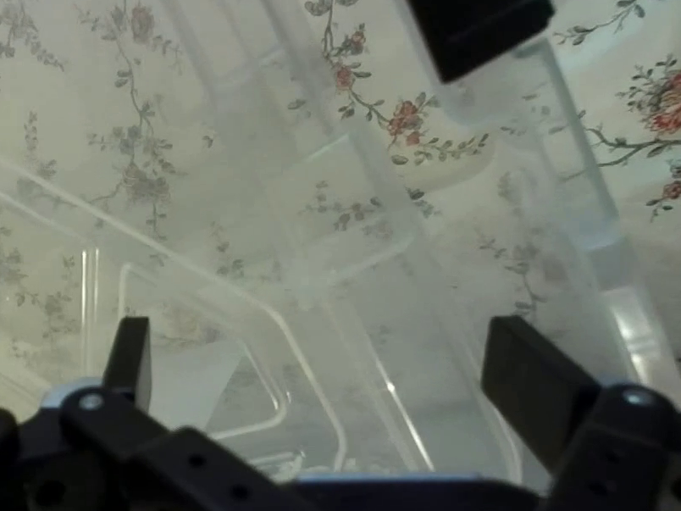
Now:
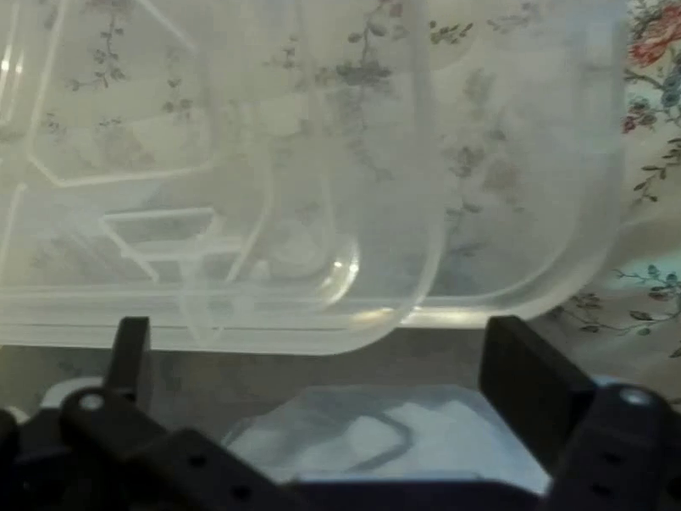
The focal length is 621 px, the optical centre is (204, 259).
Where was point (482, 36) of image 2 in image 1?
[500, 142]
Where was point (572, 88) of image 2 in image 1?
[606, 169]
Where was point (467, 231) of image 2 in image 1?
[545, 320]
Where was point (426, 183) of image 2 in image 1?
[491, 284]
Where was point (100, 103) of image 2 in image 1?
[161, 280]
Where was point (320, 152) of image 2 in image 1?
[378, 278]
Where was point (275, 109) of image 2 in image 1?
[323, 249]
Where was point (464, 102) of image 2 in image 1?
[504, 203]
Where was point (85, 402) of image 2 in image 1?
on the gripper
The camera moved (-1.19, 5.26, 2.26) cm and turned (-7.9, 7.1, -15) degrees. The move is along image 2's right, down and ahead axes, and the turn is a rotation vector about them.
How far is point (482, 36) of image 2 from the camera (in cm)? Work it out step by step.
Same point in image 1: (500, 142)
Lens distortion: small
Without the rotation = (500, 142) rotated by (7.9, -7.1, 15) degrees = (448, 130)
Disparity in y = 130 - 36 = 94 px
Pixels from centre = 130 - 259 = -129 px
Depth = (focal length × move down - pixels from centre × move ahead) / disparity = (621 × 5.26 - (-129) × 2.26) / 94 = (3266.46 - (-291.54)) / 94 = 3558 / 94 = 37.9 cm
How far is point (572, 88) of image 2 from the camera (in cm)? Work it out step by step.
Same point in image 1: (606, 169)
Lens distortion: small
Without the rotation = (606, 169) rotated by (7.9, -7.1, 15) degrees = (530, 183)
Disparity in y = 183 - 88 = 95 px
Pixels from centre = 183 - 259 = -76 px
Depth = (focal length × move down - pixels from centre × move ahead) / disparity = (621 × 5.26 - (-76) × 2.26) / 95 = (3266.46 - (-171.76)) / 95 = 3438.22 / 95 = 36.2 cm
